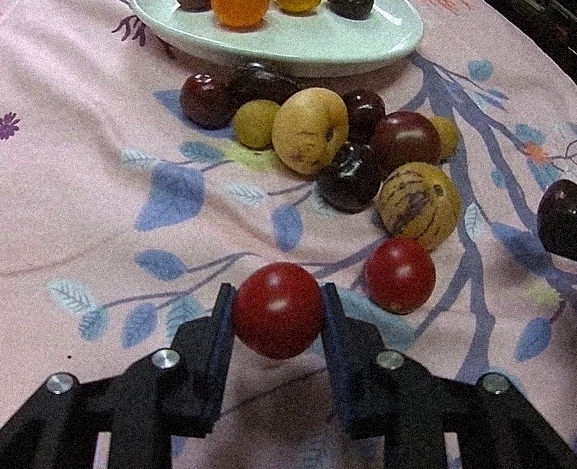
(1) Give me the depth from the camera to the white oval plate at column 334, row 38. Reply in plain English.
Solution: The white oval plate at column 334, row 38 has a depth from the camera of 262 millimetres.
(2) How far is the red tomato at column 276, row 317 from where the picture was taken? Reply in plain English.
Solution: The z-distance from the camera to the red tomato at column 276, row 317 is 105 millimetres.
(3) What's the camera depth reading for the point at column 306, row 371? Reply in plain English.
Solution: From the look of it, the point at column 306, row 371 is 134 millimetres from the camera.
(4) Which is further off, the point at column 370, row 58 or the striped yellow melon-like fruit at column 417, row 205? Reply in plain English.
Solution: Looking at the point at column 370, row 58 and the striped yellow melon-like fruit at column 417, row 205, the one further back is the point at column 370, row 58.
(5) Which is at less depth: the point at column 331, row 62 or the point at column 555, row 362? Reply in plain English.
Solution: Measured from the camera, the closer of the point at column 331, row 62 and the point at column 555, row 362 is the point at column 555, row 362.
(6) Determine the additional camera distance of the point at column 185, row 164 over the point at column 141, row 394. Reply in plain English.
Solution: Relative to the camera, the point at column 185, row 164 is deeper than the point at column 141, row 394 by 111 millimetres.
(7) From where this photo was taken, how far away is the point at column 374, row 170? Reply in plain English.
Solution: The point at column 374, row 170 has a depth from the camera of 170 millimetres.
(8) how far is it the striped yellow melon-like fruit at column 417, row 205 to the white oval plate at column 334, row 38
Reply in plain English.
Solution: The vector from the striped yellow melon-like fruit at column 417, row 205 to the white oval plate at column 334, row 38 has a length of 188 millimetres.
